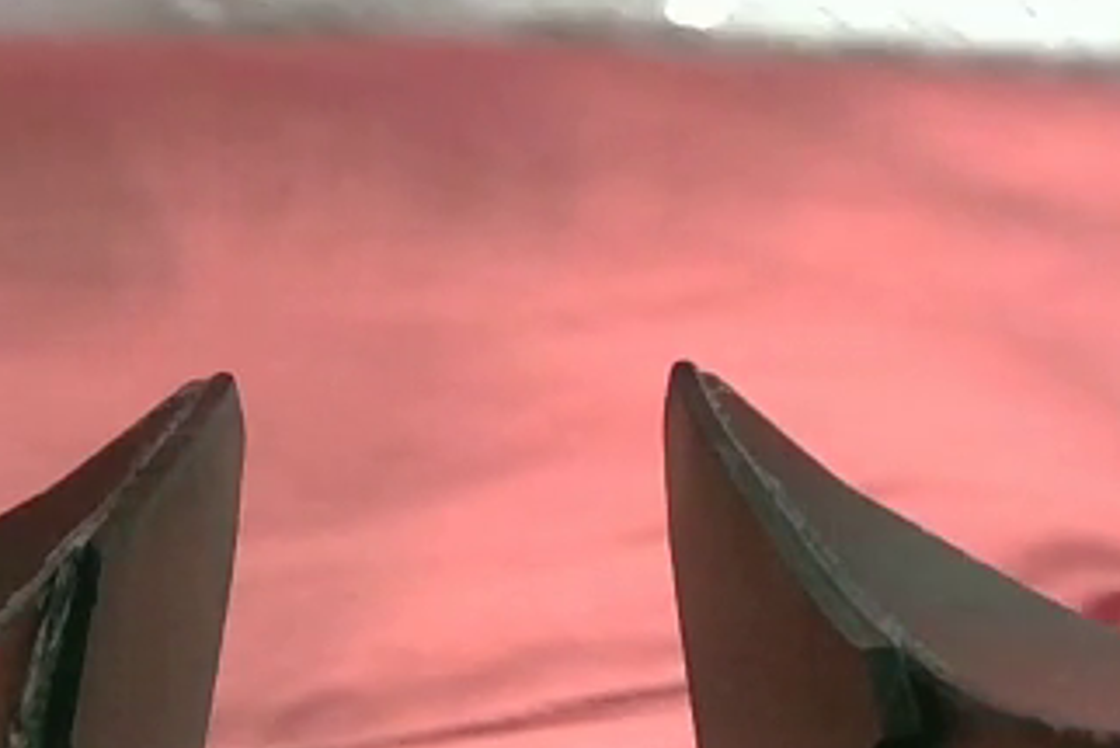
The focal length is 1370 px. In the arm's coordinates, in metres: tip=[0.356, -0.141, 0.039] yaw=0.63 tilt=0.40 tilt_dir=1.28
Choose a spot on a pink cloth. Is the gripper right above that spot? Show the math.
Pink cloth: at (443, 266)
Going straight down, the gripper lands at: (371, 247)
Error right in the picture ~ 0.009 m
Error up in the picture ~ -0.006 m
Picture right, in the arm's axes = (cos(yaw), sin(yaw)) = (cos(0.63), sin(0.63)) = (0.808, 0.589)
Picture up, in the arm's axes = (-sin(yaw), cos(yaw)) = (-0.589, 0.808)
Move = error right * picture right + error up * picture up = 0.009 * (0.808, 0.589) + (-0.006) * (-0.589, 0.808) = (0.011, 0.000) m
New position = tip + move = (0.356, -0.141) + (0.011, 0.000) = (0.367, -0.141) m
Distance to move = sqrt(0.011**2 + 0.000**2) = 0.011 m
Lined up (within 0.02 m)? 0.011 < 0.02, so yes
